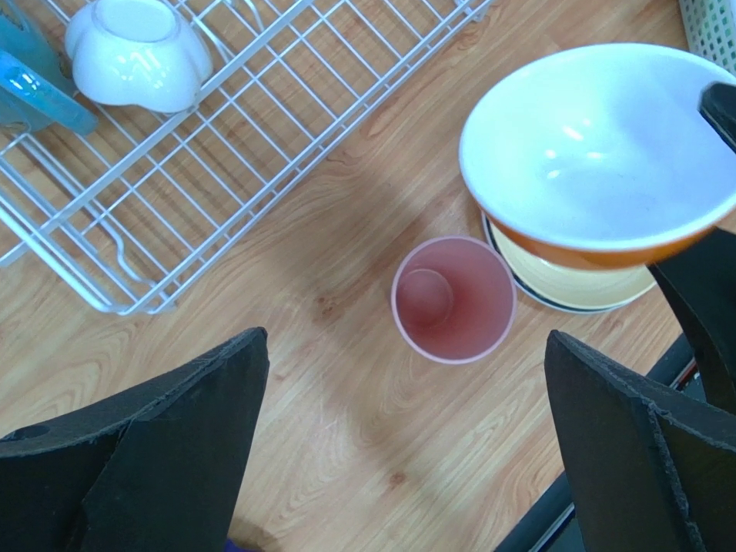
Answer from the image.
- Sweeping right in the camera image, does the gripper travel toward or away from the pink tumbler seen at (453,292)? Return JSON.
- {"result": "toward"}
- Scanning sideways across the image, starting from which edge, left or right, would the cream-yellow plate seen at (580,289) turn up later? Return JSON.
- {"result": "left"}
